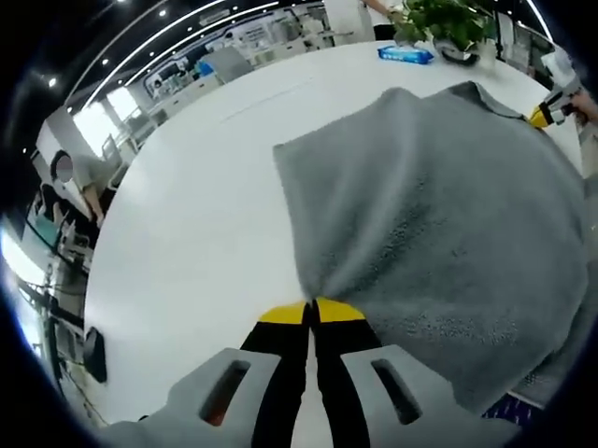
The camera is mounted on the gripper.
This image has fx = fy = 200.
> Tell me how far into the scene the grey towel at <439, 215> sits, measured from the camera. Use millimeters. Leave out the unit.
120
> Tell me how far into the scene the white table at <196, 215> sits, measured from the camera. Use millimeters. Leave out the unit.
205
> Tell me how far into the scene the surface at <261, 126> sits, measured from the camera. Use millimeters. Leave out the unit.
291
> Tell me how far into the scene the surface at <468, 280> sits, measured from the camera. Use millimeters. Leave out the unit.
90
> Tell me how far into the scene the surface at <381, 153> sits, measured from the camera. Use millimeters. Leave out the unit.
160
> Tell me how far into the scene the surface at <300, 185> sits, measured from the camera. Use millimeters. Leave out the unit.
179
